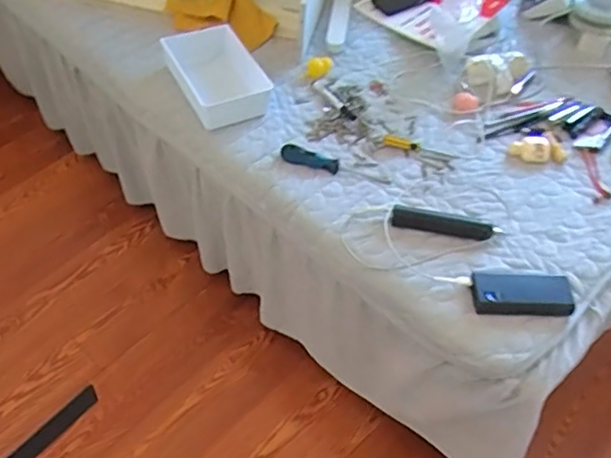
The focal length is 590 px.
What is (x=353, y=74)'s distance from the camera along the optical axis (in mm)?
1223

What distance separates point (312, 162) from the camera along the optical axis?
3.429 ft

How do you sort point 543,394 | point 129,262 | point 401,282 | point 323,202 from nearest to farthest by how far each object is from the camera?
1. point 543,394
2. point 401,282
3. point 323,202
4. point 129,262

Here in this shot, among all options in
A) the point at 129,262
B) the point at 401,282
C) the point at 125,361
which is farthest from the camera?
the point at 129,262

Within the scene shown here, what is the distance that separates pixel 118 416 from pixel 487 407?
73.8 centimetres

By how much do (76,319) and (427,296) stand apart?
818 millimetres

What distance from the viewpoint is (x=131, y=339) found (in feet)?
4.284

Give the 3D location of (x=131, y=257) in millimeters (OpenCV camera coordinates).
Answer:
(-420, 69, 1419)

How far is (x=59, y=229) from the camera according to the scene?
1.454 meters

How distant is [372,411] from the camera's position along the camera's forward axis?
1239mm

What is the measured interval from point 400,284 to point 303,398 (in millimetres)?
449

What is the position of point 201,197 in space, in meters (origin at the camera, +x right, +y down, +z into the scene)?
(-0.210, -0.064, 1.185)

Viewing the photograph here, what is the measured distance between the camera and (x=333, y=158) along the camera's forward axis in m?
1.059

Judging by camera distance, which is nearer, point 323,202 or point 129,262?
point 323,202

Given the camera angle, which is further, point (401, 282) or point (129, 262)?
point (129, 262)

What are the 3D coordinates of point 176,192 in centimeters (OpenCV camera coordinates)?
(-28.1, -7.9, 127.9)

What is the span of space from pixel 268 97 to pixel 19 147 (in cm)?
83.6

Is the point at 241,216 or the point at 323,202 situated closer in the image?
the point at 323,202

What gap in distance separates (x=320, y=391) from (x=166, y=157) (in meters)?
0.580

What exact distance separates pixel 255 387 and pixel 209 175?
461mm

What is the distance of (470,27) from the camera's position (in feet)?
3.959

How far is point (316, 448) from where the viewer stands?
118.2 cm

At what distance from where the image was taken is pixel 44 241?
1430 mm
